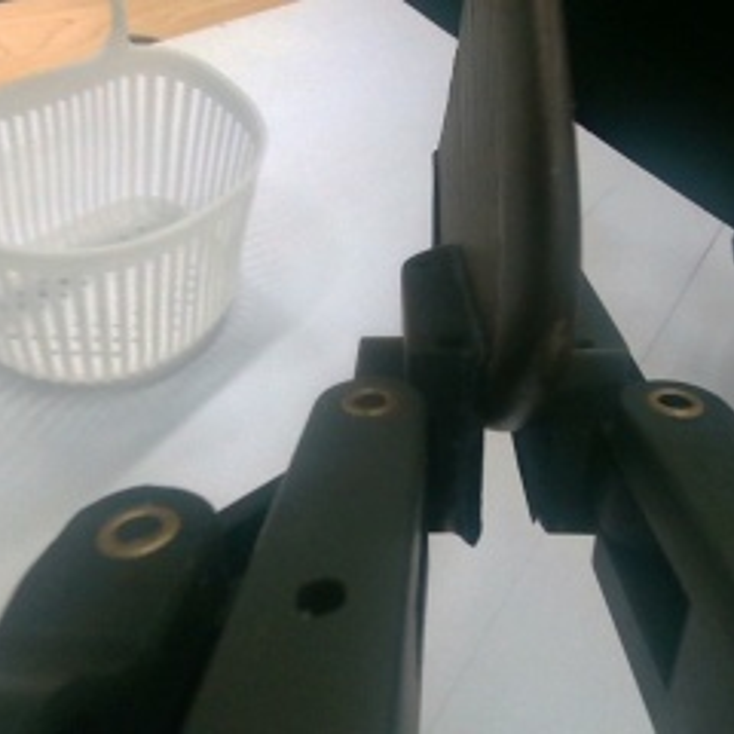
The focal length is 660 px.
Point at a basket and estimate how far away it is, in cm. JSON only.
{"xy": [74, 175], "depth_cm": 30.6}
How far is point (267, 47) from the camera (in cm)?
49.7
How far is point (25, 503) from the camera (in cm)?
25.3
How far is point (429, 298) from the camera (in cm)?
10.3
